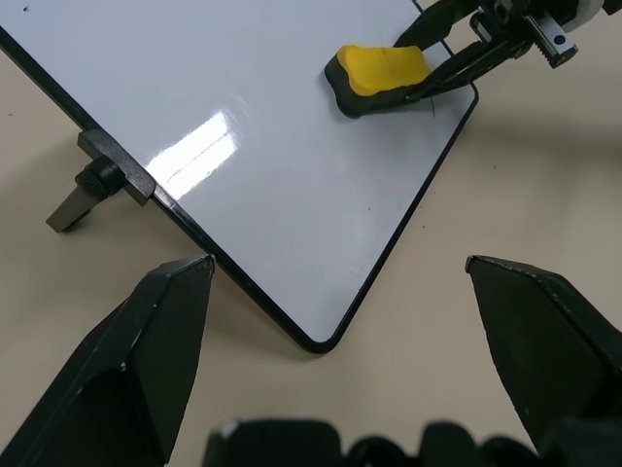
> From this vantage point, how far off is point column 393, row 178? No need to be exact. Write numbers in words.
two hundred twenty-six millimetres
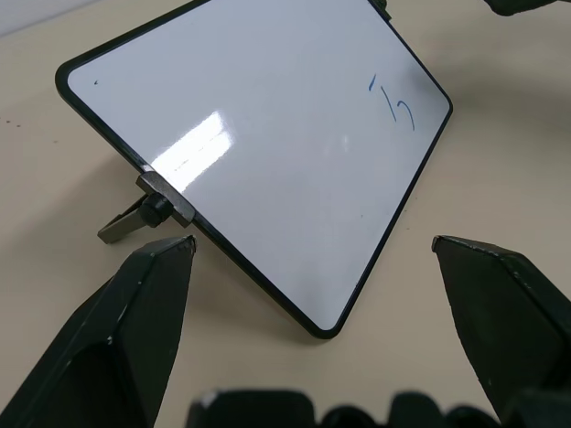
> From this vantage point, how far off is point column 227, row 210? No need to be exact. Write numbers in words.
two hundred millimetres
